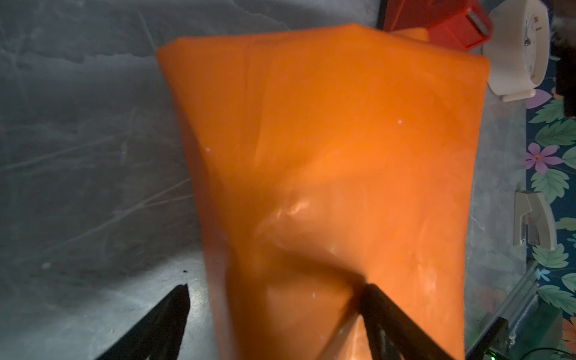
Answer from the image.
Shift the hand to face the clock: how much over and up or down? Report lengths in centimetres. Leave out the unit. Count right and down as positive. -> [+31.5, -11.1]
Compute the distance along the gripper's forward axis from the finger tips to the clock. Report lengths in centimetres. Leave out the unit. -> 24.1
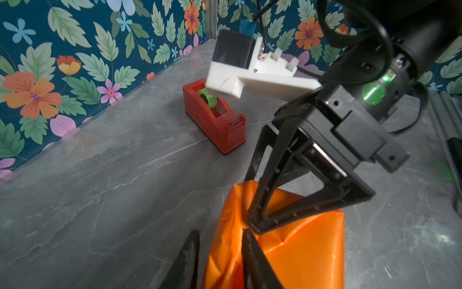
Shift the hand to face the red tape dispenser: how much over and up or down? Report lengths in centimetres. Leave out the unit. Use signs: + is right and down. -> [-2.0, -0.5]
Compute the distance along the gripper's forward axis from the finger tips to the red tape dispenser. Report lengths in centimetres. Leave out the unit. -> 24.3
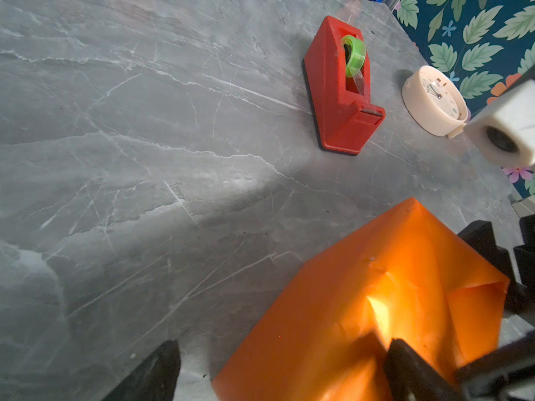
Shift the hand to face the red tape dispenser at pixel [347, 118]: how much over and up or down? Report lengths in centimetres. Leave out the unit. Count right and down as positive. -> [+7.5, -5.9]
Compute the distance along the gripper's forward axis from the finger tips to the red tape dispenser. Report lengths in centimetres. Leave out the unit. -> 22.9
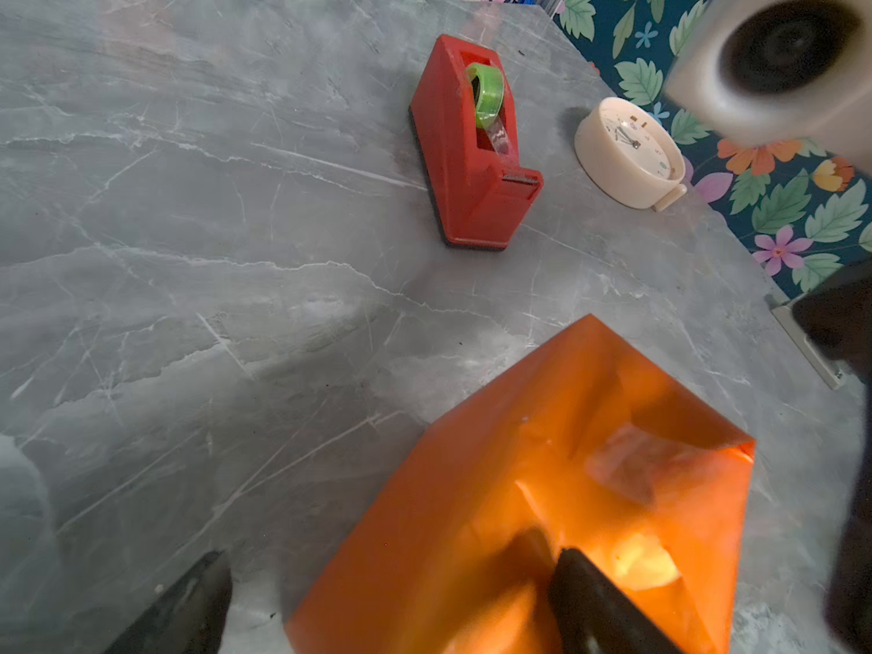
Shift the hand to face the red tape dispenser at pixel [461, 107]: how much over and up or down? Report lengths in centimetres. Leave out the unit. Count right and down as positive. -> [+5.4, -11.0]
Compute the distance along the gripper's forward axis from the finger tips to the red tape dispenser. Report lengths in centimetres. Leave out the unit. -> 27.8
